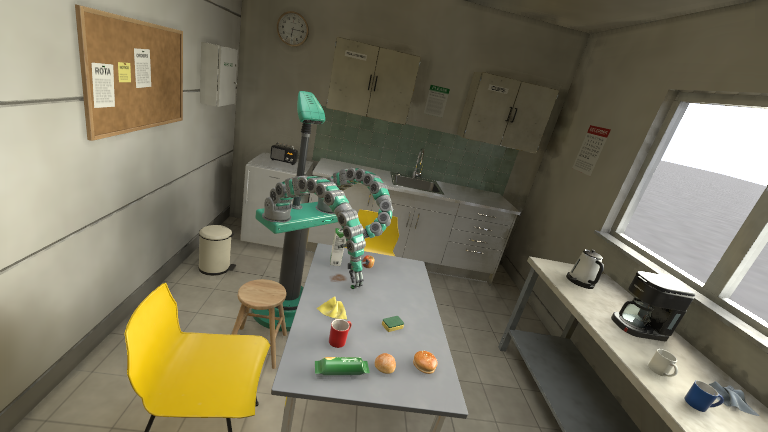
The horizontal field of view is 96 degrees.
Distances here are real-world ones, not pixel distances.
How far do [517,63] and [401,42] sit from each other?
121.4 cm

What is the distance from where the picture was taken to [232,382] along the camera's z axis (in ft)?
5.104

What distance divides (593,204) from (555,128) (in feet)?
3.866

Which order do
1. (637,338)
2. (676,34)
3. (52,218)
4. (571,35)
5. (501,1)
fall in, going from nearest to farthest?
(52,218) < (637,338) < (676,34) < (501,1) < (571,35)

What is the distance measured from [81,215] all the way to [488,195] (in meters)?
3.441

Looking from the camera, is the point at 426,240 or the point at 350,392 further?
the point at 426,240

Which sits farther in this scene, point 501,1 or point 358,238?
point 501,1

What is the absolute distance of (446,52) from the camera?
350.5 centimetres

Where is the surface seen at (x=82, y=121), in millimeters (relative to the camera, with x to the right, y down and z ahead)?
(-1456, -456, 1675)

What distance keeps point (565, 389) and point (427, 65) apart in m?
3.055

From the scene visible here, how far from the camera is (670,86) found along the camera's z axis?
8.034ft

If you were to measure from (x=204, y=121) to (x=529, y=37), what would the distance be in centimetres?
319.5

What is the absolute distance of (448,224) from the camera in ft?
11.704

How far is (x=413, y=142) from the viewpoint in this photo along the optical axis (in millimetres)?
3823

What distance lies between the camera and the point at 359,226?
1.840 metres

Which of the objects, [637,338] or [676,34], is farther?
[676,34]

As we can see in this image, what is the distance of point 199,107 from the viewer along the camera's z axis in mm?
2832

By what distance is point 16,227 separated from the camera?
143.7cm

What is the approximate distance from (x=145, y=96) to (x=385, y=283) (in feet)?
6.006

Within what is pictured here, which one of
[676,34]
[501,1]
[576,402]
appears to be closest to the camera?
[576,402]

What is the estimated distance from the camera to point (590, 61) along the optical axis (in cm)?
340.4

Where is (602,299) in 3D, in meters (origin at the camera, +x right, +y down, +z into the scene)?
(1.396, 0.534, 2.217)

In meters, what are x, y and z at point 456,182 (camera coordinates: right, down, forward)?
(0.838, -0.387, 4.011)
